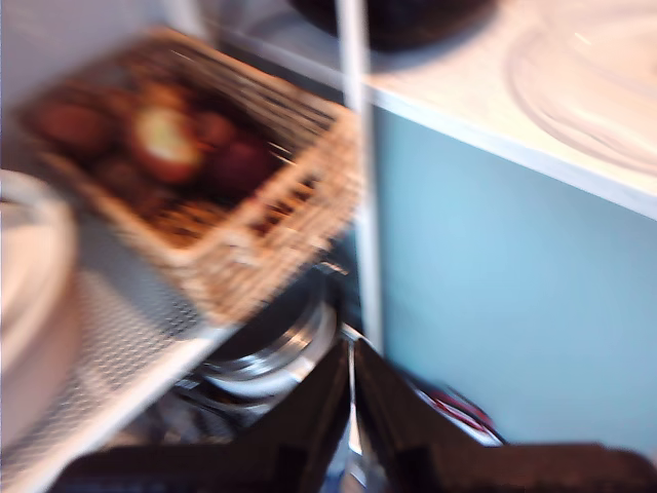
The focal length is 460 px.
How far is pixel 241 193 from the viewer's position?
0.503 m

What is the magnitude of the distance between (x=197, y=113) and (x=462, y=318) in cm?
42.5

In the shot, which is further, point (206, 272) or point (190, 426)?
point (190, 426)

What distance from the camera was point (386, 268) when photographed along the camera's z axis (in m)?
0.699

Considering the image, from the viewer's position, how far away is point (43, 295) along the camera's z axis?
0.326 m

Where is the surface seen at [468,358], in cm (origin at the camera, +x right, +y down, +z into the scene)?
(18.9, 15.2, 68.3)

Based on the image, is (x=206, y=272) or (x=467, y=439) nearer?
(x=467, y=439)

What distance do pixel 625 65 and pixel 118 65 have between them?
557 mm

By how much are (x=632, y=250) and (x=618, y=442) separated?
29.0 centimetres

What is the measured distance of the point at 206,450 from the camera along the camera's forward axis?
2.28 inches

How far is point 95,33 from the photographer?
50.0 cm

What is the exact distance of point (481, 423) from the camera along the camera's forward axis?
2.568 feet

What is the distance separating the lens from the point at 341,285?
0.723 m

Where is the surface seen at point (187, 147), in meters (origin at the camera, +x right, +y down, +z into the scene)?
(-0.164, -0.117, 0.500)

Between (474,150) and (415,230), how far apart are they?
163 mm

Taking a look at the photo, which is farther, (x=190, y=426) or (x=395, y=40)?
(x=190, y=426)

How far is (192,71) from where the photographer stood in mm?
594
